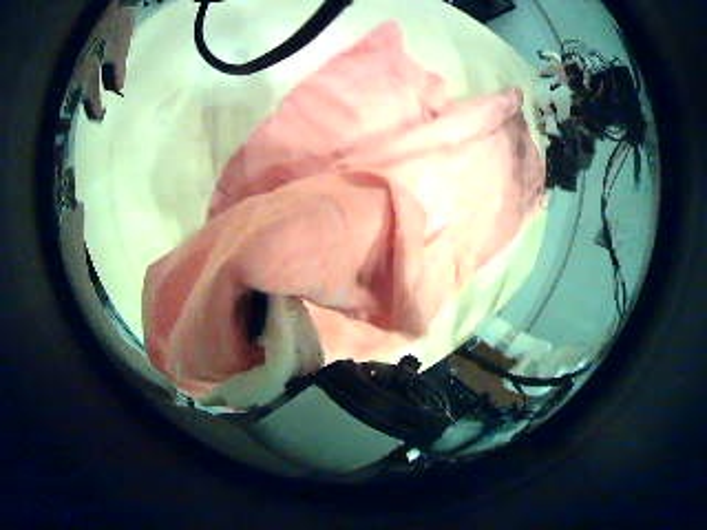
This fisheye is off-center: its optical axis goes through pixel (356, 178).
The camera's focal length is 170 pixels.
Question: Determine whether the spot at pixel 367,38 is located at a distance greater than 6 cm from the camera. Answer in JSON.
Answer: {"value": true}

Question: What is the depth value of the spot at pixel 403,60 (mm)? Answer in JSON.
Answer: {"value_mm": 133}

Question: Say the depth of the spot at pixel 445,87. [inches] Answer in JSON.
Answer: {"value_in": 6.1}

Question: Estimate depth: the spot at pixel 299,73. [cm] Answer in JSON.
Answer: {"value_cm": 11.1}

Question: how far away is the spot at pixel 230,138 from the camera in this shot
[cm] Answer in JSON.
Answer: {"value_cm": 9.9}

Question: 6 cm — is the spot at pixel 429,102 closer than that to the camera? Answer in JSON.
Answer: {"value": false}

